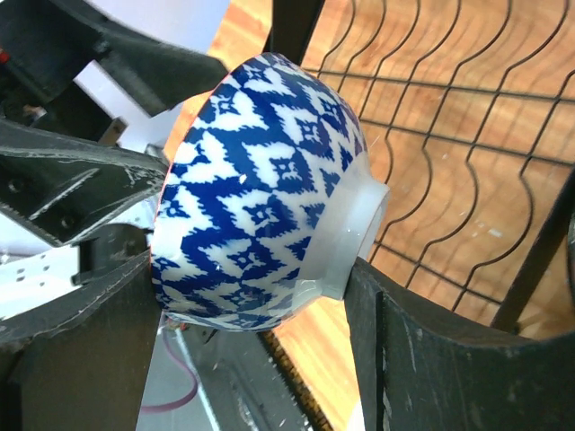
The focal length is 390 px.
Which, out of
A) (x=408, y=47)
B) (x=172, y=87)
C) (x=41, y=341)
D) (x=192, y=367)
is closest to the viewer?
(x=41, y=341)

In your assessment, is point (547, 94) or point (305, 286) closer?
point (305, 286)

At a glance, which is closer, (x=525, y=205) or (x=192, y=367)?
(x=525, y=205)

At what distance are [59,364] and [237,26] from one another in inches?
22.70

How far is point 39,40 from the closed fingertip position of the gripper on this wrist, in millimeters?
181

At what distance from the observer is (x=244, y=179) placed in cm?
10.9

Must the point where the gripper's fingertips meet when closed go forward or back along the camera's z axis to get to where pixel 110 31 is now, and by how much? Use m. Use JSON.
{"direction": "forward", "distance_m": 0.069}

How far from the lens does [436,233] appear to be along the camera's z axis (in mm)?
300

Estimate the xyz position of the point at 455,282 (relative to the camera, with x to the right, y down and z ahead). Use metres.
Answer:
(0.121, 0.048, 0.283)

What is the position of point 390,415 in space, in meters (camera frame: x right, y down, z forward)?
(0.024, 0.047, 0.092)

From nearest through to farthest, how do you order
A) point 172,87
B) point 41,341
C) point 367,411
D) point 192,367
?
point 41,341
point 367,411
point 172,87
point 192,367

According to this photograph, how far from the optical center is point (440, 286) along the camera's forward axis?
29.0 centimetres

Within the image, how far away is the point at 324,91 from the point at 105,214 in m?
0.129

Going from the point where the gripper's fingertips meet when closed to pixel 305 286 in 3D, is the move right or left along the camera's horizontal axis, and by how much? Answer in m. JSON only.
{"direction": "right", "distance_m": 0.019}

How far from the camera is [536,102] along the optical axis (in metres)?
0.265

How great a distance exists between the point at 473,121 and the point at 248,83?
0.233 meters

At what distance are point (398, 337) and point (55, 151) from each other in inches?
6.24

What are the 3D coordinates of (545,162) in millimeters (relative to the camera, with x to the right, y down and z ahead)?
(166, -34, 254)

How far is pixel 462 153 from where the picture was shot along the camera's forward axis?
0.971ft

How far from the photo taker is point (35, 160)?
0.560 feet

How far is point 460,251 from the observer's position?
285 mm

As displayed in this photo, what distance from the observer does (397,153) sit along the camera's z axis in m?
0.336

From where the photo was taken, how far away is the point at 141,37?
0.223 m

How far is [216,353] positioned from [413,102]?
1.157 ft

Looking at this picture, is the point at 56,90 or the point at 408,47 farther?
the point at 408,47

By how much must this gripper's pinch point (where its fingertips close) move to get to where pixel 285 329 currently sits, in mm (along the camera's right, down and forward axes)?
(10, 100, 246)

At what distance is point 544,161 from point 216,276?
0.239 meters
